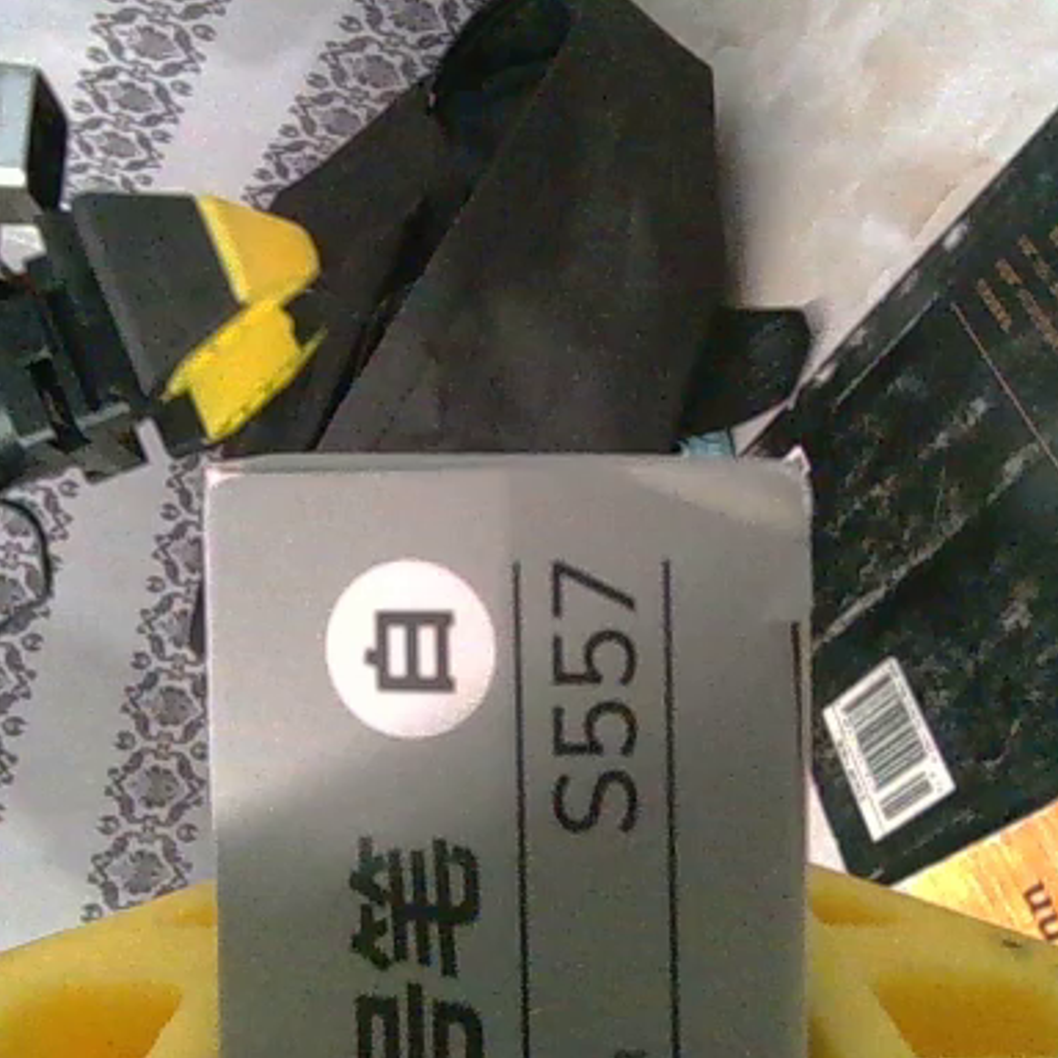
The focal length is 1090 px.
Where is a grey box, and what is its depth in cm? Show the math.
Location: (500, 654)
Edge pixels: (210, 801), (803, 801)
Span in pixels = 803 − 210 = 593 px
Real span ≈ 3.5 cm
Distance = focal length × real span / span in pixels = 1090 × 3.5 / 593 = 6.4 cm
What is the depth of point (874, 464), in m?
0.30
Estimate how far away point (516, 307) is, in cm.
35.6
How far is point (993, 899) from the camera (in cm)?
22.9
